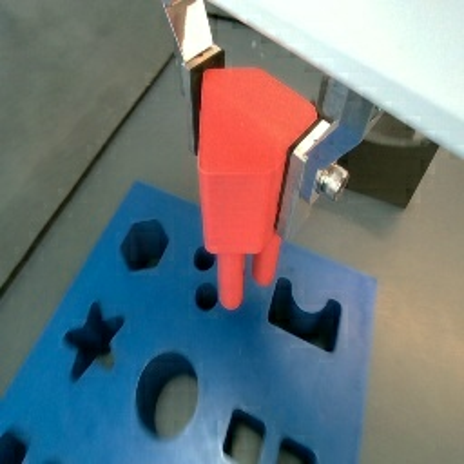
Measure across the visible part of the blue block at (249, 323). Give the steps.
Actual size ≈ 24.6 cm
Edges: (49, 323), (372, 323)
Size in pixels = 372 − 49 = 323 px
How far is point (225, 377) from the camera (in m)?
0.20
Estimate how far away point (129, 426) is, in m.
0.18
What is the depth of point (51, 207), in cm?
33.5
